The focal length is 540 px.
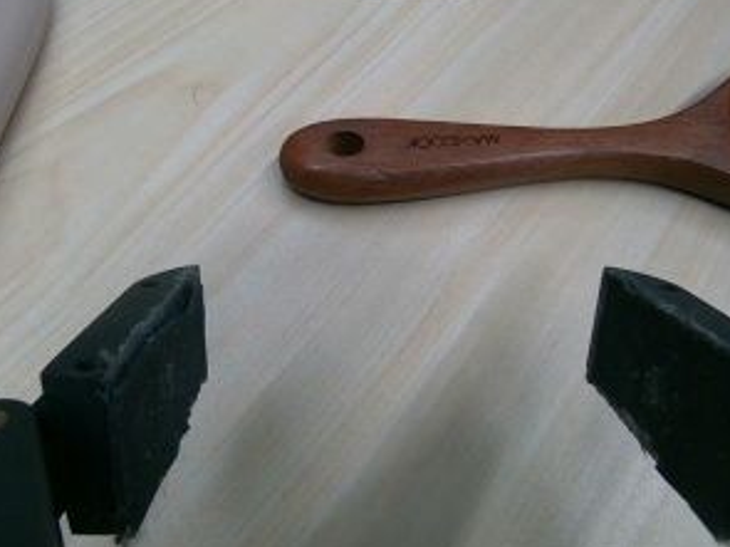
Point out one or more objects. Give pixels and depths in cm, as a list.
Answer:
- brown wooden spoon (570, 154): 14.7 cm

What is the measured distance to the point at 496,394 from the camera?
130 millimetres

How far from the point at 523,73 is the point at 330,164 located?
0.08 metres

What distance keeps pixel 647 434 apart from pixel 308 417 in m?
0.07

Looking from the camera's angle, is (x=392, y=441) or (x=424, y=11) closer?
(x=392, y=441)

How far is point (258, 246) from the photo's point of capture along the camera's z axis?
0.14 metres

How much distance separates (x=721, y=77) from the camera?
0.18 m

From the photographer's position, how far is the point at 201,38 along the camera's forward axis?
6.94 inches

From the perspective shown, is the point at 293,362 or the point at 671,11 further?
the point at 671,11

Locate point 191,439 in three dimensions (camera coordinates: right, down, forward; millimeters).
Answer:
(-39, 37, 121)

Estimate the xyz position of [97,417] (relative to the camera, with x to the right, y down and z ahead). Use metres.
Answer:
(-0.032, 0.017, 0.063)

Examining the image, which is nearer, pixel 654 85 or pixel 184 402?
pixel 184 402

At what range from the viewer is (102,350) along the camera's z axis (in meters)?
0.07

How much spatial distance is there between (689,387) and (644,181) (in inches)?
4.16

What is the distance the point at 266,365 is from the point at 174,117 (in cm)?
8.4

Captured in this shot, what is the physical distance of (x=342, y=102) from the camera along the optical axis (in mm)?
168

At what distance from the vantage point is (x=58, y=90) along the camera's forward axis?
0.16m

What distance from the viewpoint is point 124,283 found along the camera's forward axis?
13.6cm
